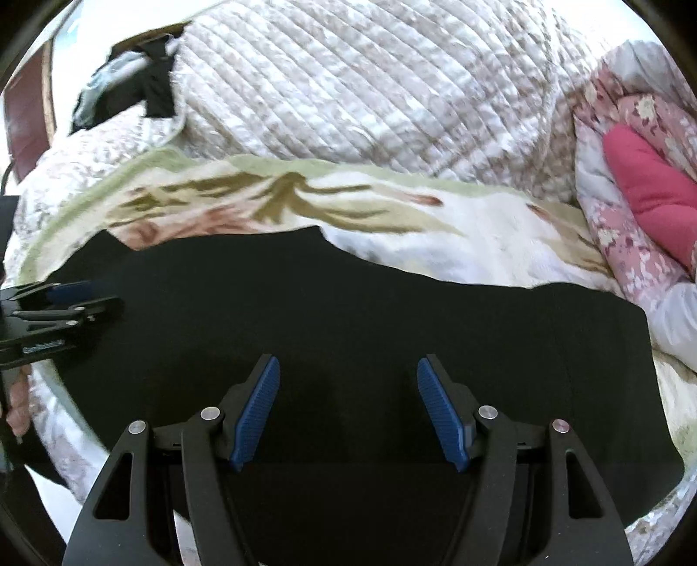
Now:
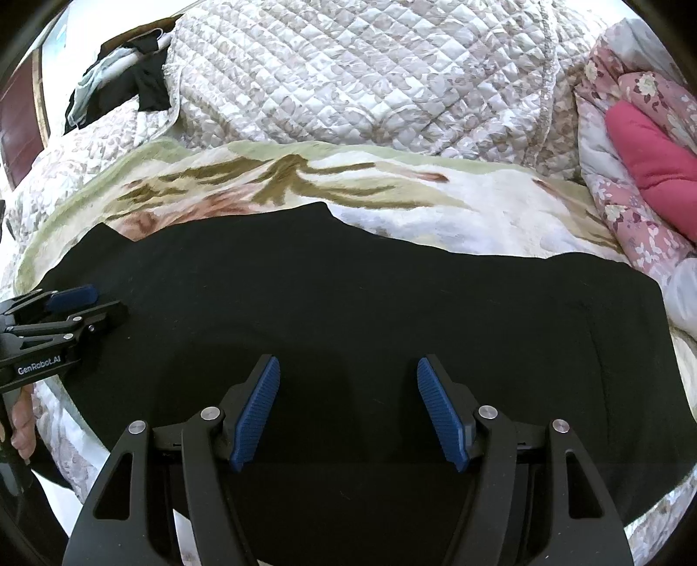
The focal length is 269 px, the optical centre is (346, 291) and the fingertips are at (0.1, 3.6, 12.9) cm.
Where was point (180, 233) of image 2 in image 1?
[180, 246]
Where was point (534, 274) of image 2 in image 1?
[518, 301]
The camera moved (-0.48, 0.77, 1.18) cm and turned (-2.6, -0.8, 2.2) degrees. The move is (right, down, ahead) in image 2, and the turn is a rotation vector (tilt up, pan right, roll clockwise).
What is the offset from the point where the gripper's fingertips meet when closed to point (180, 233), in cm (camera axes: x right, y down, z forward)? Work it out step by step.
Same point in image 1: (180, 246)
Lens distortion: too large to triangulate
Estimated depth ≈ 20.7 cm
Right of the camera ≈ -15.2 cm
Down from the camera ≈ -5.4 cm
From the fingertips = (right, down, depth) − fingertips = (-15.2, -5.4, 20.7) − (0.1, 3.6, 12.9) = (-15.3, -9.0, 7.8) cm
Between the fingers? no
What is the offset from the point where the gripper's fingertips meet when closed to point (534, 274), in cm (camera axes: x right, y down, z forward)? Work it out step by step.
Same point in image 1: (518, 301)
Lens distortion: too large to triangulate
Estimated depth ≈ 14.4 cm
Right of the camera ≈ 12.3 cm
Down from the camera ≈ -1.1 cm
From the fingertips = (right, down, depth) − fingertips = (12.3, -1.1, 14.4) − (0.1, 3.6, 12.9) = (12.2, -4.7, 1.5) cm
Between the fingers? no
